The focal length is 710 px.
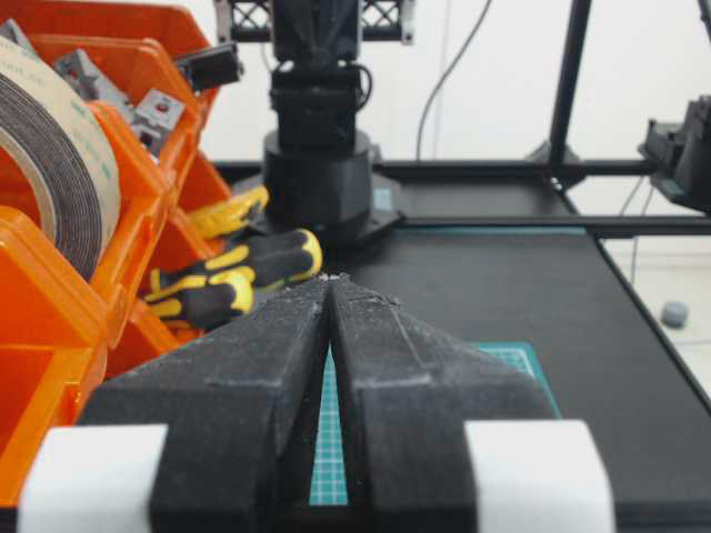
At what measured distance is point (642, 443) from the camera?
0.09m

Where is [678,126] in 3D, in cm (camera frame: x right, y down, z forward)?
(42.5, -17.3, 89.2)

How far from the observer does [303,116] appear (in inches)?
27.91

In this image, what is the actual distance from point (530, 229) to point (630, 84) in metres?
1.36

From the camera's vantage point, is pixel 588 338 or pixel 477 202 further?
pixel 477 202

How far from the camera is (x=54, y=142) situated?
0.732 ft

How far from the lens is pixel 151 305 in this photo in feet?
1.27

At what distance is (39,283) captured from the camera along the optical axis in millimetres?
199

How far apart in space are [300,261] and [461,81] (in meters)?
1.63

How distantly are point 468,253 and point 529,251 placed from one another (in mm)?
66

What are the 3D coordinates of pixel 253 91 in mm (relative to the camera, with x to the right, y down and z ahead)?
(-230, -444, 1838)

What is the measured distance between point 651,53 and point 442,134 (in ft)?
1.94

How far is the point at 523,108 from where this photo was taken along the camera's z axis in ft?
6.38

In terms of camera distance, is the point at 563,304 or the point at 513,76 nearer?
the point at 563,304

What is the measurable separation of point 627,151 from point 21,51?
203.9 centimetres

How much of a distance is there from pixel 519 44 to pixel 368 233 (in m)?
1.33

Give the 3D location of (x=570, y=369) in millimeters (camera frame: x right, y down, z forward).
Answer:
(32, 15, 100)

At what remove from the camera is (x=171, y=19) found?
0.45 m

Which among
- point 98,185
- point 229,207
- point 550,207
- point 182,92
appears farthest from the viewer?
point 550,207

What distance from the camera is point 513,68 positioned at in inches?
74.52

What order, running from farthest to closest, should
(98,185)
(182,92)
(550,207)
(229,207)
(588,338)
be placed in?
(550,207) → (588,338) → (229,207) → (182,92) → (98,185)

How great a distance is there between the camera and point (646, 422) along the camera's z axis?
0.293ft
